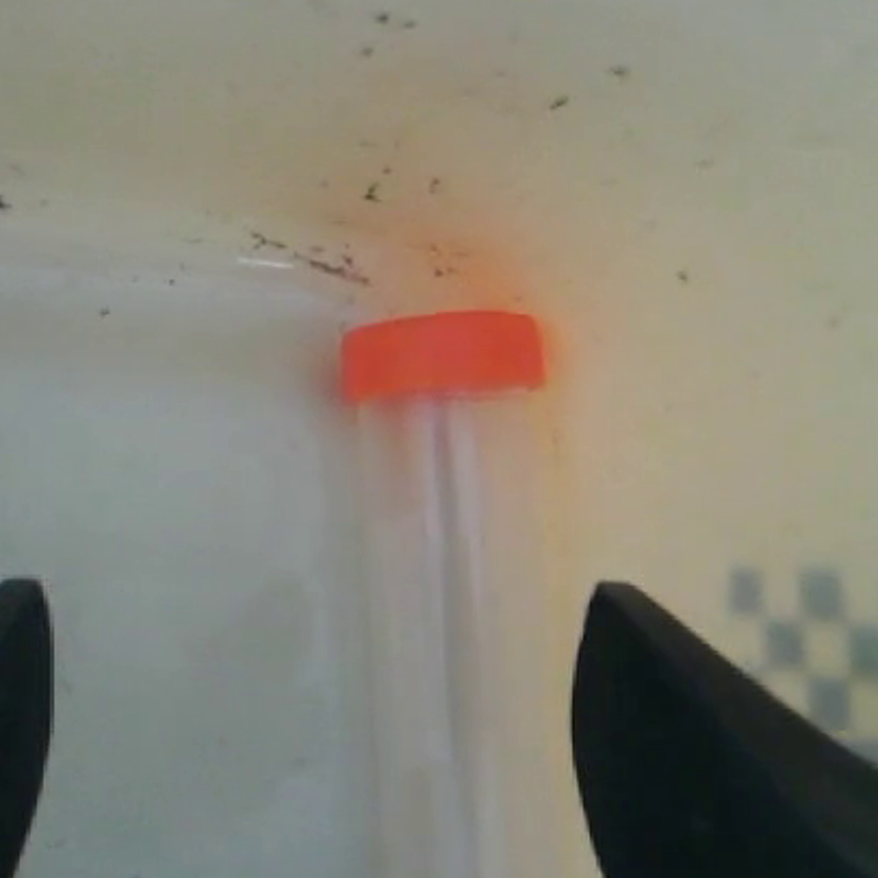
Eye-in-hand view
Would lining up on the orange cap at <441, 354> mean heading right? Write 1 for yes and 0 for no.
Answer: 1
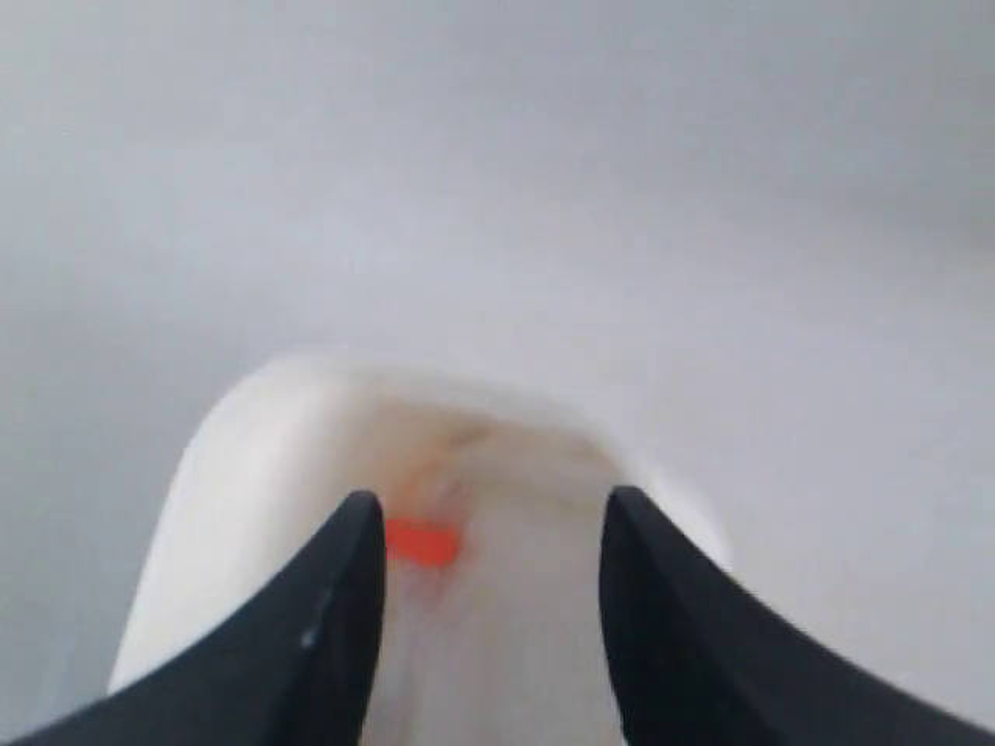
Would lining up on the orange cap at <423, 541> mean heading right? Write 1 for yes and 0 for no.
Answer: 0
